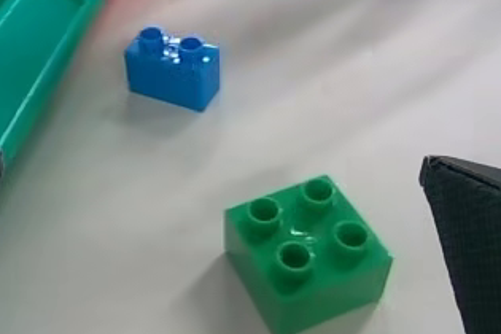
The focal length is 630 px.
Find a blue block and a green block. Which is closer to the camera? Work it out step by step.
Blue block: at (170, 69), depth ≈ 23.2 cm
Green block: at (307, 260), depth ≈ 16.0 cm
Compare the depths: 16.0 < 23.2
Closer: green block
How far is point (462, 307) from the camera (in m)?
0.09
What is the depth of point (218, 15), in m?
0.28
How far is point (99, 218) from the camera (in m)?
0.21
